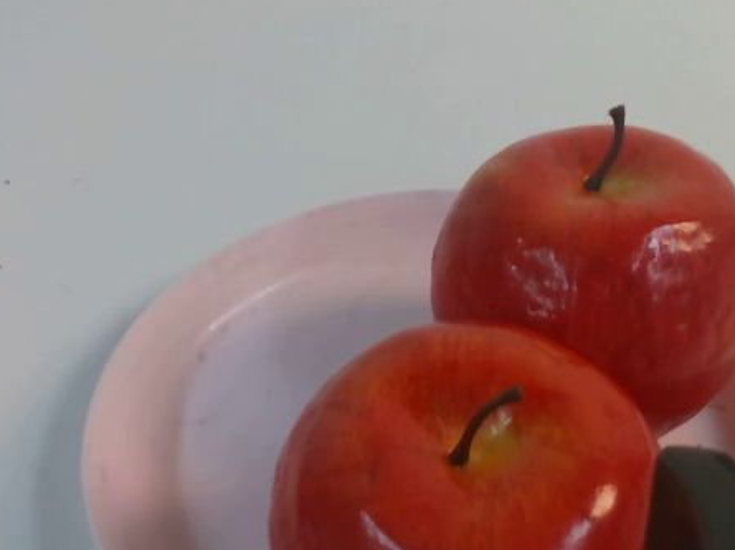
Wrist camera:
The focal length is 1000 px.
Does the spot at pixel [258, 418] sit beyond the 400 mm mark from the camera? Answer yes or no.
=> no
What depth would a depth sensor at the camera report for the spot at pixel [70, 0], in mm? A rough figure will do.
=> 504 mm
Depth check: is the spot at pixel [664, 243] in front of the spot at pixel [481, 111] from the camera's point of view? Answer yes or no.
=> yes
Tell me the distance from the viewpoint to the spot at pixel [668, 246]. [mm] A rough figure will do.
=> 221 mm
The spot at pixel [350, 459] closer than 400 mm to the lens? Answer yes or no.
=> yes
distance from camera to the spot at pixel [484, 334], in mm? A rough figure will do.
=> 199 mm
